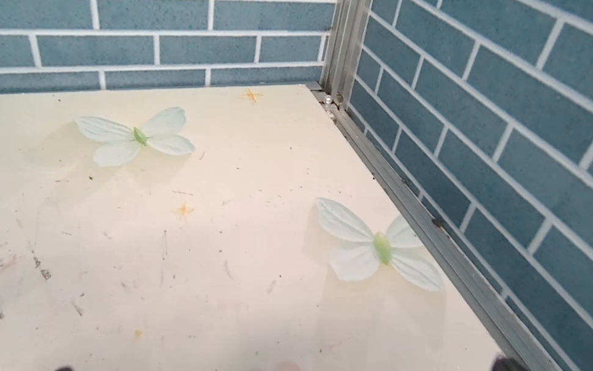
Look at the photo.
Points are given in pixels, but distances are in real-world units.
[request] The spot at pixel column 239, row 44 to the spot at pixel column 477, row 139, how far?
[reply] Looks like 11.5 inches.
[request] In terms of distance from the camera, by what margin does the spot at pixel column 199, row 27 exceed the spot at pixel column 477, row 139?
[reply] 3.5 inches farther.
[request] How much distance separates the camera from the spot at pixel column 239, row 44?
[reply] Roughly 19.8 inches.
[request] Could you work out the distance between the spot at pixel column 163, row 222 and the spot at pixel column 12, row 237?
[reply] It comes to 4.0 inches.
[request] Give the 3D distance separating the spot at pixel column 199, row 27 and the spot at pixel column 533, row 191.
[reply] Roughly 14.8 inches.
